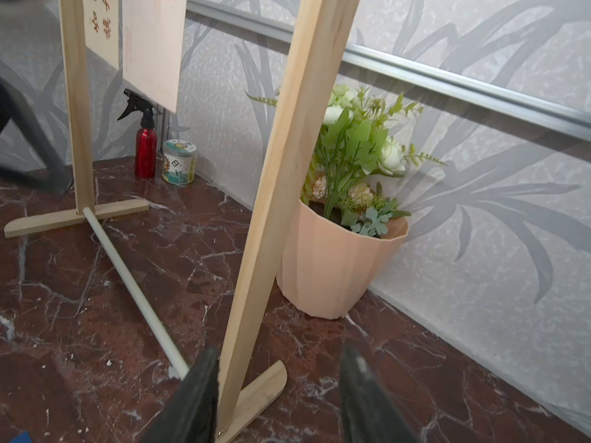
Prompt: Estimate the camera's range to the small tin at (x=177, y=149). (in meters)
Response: roughly 0.684 meters

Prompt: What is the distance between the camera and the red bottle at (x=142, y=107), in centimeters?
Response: roughly 63.8 centimeters

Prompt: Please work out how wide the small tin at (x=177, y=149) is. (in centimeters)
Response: roughly 7.6 centimeters

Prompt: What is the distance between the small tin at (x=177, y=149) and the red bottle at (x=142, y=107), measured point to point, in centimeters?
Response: roughly 11.6 centimeters

